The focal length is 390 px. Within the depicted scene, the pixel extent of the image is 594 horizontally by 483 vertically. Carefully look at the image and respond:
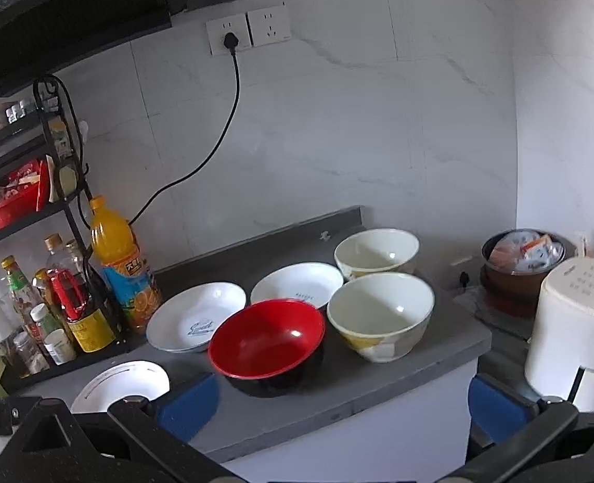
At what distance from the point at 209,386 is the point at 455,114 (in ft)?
3.358

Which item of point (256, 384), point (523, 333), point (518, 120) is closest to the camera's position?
point (256, 384)

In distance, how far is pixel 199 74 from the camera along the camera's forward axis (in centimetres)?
75.8

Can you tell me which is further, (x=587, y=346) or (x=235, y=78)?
(x=235, y=78)

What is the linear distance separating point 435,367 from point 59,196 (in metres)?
0.690

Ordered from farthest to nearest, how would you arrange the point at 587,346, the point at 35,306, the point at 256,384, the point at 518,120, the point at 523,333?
the point at 518,120
the point at 523,333
the point at 35,306
the point at 587,346
the point at 256,384

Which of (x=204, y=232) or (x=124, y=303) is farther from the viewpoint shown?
(x=204, y=232)

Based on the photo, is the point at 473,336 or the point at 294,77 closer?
the point at 473,336

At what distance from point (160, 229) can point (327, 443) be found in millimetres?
595

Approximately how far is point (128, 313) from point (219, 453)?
375 mm

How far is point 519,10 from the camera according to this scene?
2.667ft

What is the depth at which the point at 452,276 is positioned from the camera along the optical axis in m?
1.145

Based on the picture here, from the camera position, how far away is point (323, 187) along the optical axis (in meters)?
0.928

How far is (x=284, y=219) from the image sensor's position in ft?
3.056

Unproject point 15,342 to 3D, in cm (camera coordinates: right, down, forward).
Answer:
(-60.4, 18.8, 63.4)

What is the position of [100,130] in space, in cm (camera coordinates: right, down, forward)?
(-43.1, -24.7, 73.8)

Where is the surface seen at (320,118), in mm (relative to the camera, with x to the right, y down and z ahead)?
(48, -285, 864)

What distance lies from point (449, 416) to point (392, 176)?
61.0 cm

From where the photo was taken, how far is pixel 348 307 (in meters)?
0.586

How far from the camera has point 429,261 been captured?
1.097 metres

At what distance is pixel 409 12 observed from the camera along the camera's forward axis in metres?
0.810

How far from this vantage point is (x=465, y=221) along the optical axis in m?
1.085

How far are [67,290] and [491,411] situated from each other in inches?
29.04
